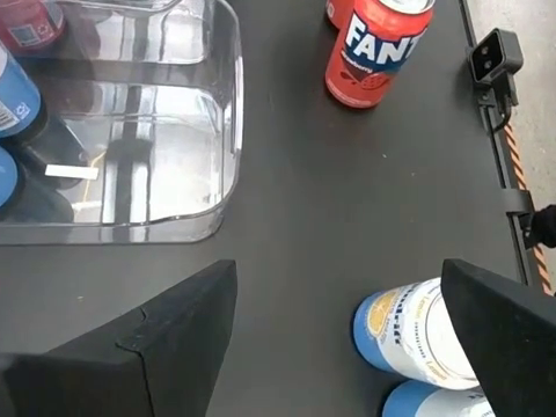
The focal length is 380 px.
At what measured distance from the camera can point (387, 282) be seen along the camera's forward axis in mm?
330

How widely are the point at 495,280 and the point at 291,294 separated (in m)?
0.244

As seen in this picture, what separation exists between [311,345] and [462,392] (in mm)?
118

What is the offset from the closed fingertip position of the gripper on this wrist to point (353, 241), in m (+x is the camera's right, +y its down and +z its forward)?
(0.050, 0.010, 0.229)

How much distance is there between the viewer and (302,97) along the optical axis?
0.377m

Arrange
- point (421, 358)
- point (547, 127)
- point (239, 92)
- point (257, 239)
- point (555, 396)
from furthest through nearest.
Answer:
point (547, 127), point (257, 239), point (239, 92), point (421, 358), point (555, 396)

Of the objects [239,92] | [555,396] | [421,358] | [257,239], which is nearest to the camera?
[555,396]

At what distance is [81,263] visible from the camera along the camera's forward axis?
30.6cm

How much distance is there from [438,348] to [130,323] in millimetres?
175

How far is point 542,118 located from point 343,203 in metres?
1.631

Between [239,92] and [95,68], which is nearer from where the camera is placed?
[239,92]

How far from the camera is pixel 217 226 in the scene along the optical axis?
12.58 inches

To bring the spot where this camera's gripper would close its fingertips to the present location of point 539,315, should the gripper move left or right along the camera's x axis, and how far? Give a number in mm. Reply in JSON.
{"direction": "right", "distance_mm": 29}

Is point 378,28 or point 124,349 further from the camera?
point 378,28

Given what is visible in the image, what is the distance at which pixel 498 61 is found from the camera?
384mm

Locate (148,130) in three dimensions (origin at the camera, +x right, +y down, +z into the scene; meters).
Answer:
(-0.114, -0.070, 0.345)

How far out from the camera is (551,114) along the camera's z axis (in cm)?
152.7

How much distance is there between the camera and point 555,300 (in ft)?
0.234

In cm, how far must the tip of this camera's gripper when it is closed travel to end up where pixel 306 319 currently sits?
21.6

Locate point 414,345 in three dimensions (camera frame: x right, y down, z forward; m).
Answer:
(0.077, 0.078, 0.205)

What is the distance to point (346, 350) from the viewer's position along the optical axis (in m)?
0.308

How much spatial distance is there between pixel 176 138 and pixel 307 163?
0.396ft

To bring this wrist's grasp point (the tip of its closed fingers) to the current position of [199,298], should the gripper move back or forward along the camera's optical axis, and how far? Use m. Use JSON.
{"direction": "back", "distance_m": 0.026}

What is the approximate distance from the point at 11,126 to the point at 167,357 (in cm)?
31.5

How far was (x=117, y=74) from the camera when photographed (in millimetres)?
357

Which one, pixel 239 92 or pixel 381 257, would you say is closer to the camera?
pixel 239 92

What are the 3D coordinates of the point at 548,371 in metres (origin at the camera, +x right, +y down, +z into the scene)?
(0.048, 0.029, 0.061)
